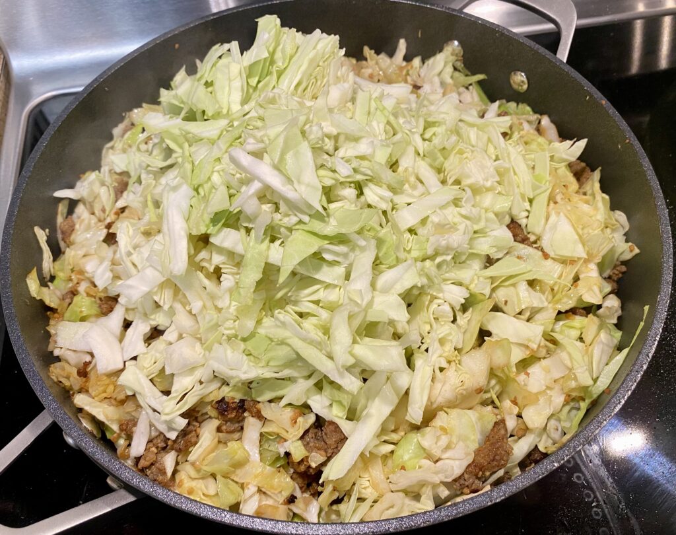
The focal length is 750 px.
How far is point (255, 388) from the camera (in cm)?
32.6
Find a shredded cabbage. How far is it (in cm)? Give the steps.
Position in the image: (334, 281)
Edges: (31, 285), (622, 271)
Size in pixels = sqrt((622 - 31)^2 + (285 - 271)^2) = 591 px
Physical size ≈ 26.5 cm
Depth = focal length * physical size / size in pixels = 750 * 26.5 / 591 = 33.6 cm
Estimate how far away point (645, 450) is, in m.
0.37
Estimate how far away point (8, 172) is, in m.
0.43
